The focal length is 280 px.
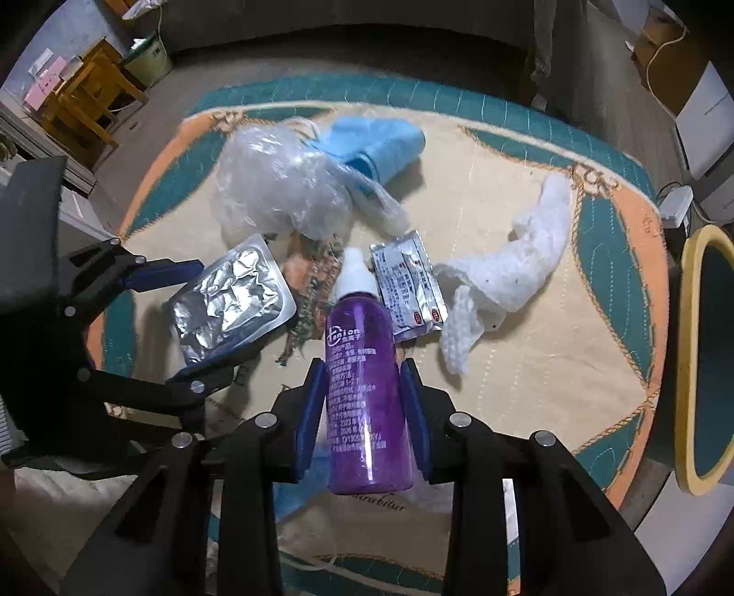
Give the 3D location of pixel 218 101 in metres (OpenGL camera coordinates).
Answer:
(-0.159, 0.219, -0.223)

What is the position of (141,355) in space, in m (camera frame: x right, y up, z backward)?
(-0.184, -0.046, -0.177)

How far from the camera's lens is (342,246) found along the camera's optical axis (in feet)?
0.56

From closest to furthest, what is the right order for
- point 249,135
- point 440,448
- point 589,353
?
point 440,448
point 589,353
point 249,135

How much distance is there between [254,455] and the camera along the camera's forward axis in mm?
62

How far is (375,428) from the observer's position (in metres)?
0.09

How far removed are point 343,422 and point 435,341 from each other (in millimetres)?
74

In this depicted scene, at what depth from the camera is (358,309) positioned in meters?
0.12

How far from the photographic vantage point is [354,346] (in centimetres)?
11.2

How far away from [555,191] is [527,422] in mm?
148

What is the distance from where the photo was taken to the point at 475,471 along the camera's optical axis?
0.06 m

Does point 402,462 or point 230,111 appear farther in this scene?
point 230,111

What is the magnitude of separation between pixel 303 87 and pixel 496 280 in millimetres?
235

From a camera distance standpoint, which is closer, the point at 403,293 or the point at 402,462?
the point at 402,462

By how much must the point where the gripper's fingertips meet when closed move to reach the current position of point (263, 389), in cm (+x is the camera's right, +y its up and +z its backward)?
(-6.2, -1.8, -3.0)

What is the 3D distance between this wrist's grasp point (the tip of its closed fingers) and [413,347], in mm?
36

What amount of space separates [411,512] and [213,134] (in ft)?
1.14

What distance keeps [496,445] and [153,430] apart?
0.441 feet

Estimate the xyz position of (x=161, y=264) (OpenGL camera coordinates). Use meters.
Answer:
(-0.128, 0.023, -0.145)

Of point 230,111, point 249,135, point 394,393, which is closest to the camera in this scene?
point 394,393

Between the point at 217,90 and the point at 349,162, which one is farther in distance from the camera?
the point at 217,90

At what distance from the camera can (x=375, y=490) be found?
0.268 feet

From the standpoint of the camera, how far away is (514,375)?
0.14 metres

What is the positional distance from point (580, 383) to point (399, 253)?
13.4cm

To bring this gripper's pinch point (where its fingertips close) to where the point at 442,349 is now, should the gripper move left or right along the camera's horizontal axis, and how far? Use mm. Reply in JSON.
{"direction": "right", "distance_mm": 39}

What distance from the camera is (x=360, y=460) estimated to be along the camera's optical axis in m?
0.09

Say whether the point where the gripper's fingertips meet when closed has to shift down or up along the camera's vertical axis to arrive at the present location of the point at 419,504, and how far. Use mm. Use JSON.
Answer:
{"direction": "down", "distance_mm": 76}
